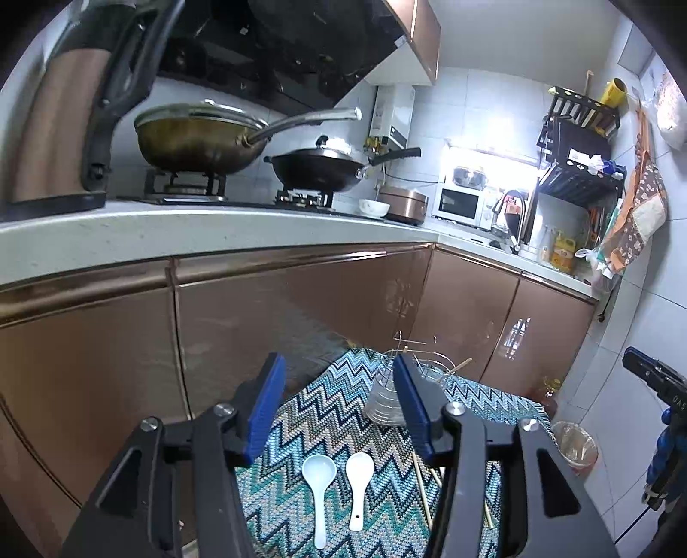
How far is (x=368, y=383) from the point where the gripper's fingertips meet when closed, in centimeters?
48.7

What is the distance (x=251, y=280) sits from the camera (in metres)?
0.338

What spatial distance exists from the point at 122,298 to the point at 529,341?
4.600ft

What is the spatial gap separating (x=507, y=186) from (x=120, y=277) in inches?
75.38

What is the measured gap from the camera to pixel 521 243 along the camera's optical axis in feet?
4.570

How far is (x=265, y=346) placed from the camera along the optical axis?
40.3cm

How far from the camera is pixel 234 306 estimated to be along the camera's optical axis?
12.80 inches

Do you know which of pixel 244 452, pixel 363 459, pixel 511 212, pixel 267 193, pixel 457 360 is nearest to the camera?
pixel 244 452

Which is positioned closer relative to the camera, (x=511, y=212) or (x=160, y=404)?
(x=160, y=404)

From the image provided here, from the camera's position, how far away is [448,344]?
1.247 metres

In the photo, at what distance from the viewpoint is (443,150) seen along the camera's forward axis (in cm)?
157.1

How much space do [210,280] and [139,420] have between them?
206 mm

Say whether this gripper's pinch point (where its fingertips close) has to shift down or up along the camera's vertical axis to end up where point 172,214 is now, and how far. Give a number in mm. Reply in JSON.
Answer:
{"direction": "up", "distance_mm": 108}

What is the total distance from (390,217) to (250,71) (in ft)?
3.812

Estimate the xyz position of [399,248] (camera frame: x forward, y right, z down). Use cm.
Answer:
(79.1, 18.3, -12.6)

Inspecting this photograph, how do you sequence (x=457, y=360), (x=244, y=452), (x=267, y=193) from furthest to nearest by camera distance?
(x=457, y=360), (x=267, y=193), (x=244, y=452)

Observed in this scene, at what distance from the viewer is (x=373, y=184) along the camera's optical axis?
1.667 m

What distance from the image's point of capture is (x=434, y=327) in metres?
1.277

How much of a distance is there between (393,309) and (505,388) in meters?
0.803

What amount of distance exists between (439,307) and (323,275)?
936 millimetres

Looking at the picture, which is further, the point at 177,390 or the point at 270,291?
the point at 270,291

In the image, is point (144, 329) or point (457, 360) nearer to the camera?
point (144, 329)

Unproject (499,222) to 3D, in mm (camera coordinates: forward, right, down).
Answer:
(1423, 1015, -427)

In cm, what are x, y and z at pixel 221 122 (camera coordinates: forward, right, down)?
(36.6, -21.0, -29.5)

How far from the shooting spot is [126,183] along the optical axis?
1.682ft

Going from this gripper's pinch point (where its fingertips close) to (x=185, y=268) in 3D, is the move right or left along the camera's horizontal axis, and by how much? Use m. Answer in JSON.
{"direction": "left", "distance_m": 0.165}

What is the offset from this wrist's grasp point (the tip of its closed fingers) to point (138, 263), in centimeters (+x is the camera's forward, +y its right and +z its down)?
(6.6, -19.3, -5.9)
